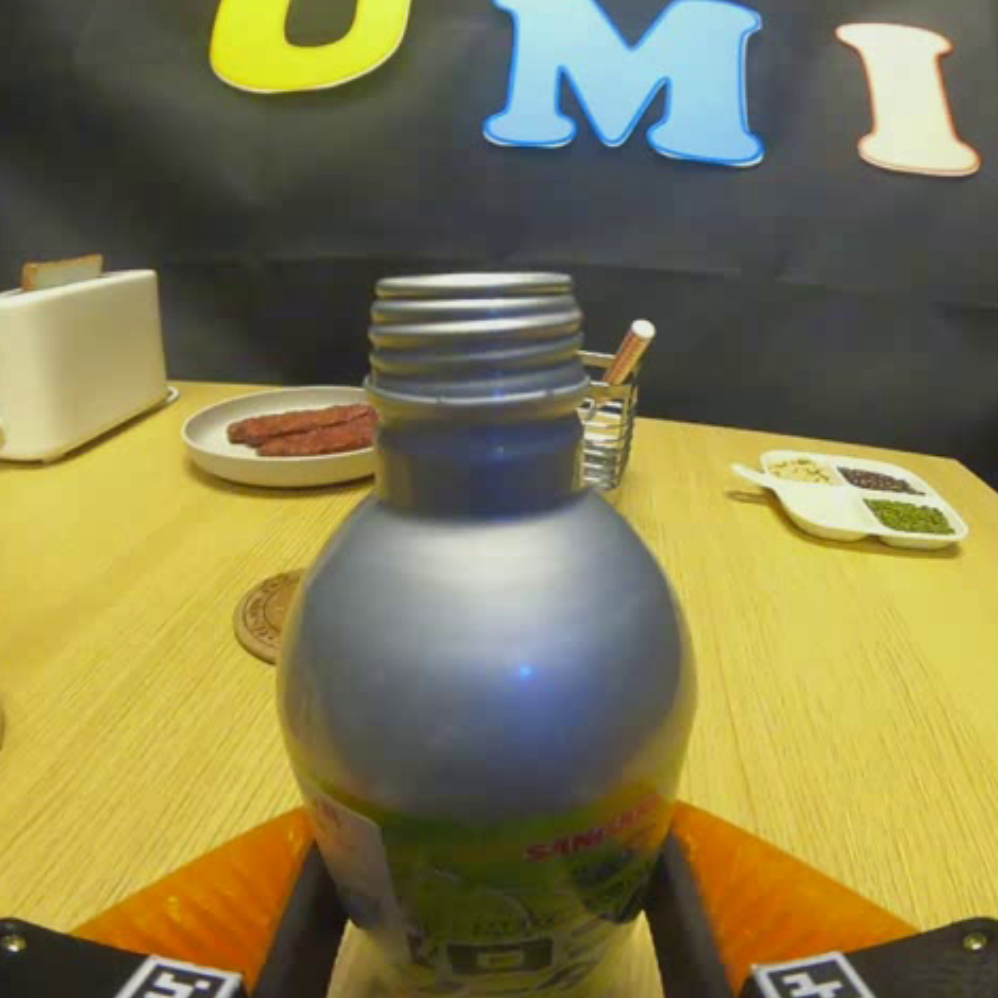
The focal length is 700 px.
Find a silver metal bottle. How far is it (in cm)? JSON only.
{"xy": [487, 676], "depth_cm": 7.7}
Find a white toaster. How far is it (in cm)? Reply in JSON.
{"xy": [64, 362], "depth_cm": 48.8}
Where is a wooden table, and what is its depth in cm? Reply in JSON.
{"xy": [931, 742], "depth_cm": 23.6}
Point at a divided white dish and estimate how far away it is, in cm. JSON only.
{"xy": [858, 500], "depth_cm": 44.2}
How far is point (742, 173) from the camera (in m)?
0.616
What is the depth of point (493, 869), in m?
0.084
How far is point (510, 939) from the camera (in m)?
0.094
